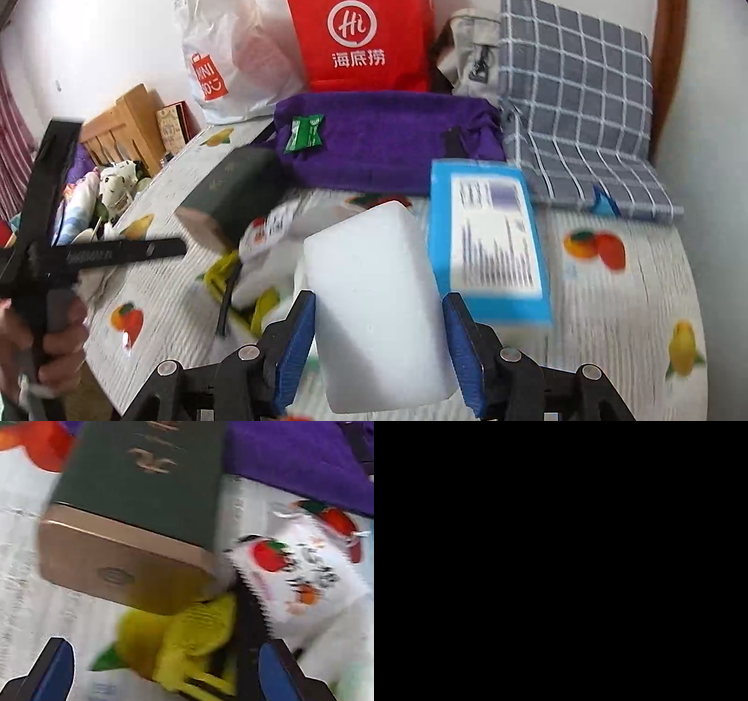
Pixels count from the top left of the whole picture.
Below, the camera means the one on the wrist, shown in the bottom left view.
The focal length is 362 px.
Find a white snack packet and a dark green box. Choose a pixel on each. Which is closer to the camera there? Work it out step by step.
White snack packet: at (296, 573), depth ≈ 18.5 cm
Dark green box: at (143, 479), depth ≈ 16.2 cm
Depths: 16.2 < 18.5
Answer: dark green box
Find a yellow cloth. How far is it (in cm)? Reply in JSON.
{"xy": [178, 638], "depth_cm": 17.7}
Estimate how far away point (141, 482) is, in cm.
16.1
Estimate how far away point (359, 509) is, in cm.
28.9
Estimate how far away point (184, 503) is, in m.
0.16
